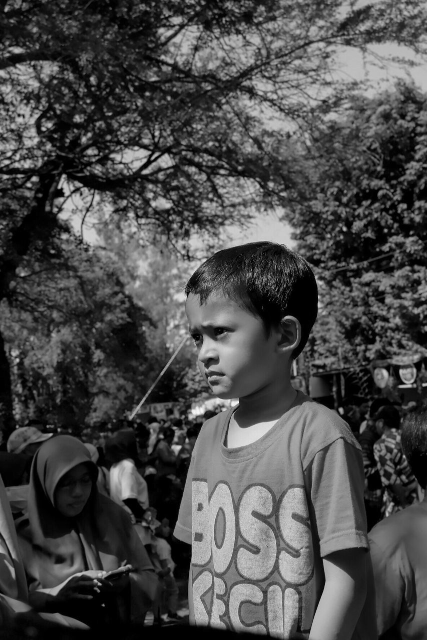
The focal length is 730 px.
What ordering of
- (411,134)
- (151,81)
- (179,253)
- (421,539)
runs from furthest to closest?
(411,134)
(179,253)
(151,81)
(421,539)

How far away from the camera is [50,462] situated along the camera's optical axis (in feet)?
11.5

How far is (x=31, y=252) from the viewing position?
12500 millimetres

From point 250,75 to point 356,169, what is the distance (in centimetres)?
374

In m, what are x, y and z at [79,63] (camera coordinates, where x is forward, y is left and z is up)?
(8.57, 1.56, 2.99)

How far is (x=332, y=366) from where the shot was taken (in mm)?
29406

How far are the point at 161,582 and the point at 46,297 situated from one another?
35.1 ft

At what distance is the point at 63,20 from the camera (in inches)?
311

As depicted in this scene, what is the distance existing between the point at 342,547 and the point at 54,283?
48.4 ft

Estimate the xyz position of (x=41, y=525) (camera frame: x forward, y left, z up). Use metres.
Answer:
(3.37, 0.79, -0.94)

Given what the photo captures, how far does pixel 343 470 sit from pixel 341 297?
86.7 ft

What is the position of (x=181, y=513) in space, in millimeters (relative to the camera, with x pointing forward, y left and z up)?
(1739, 75, -458)

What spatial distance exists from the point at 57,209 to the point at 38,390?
11.7 m

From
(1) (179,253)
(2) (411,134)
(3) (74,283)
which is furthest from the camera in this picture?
(2) (411,134)

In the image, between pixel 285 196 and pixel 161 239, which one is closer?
pixel 285 196

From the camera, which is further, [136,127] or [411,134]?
[411,134]

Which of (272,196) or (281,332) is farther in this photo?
(272,196)

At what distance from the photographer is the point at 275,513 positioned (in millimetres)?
1435

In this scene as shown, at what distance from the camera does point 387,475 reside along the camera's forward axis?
6148 mm

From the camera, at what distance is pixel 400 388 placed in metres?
27.2

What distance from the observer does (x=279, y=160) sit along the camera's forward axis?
34.6ft

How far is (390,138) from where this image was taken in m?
25.5

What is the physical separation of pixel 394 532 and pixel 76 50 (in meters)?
7.06
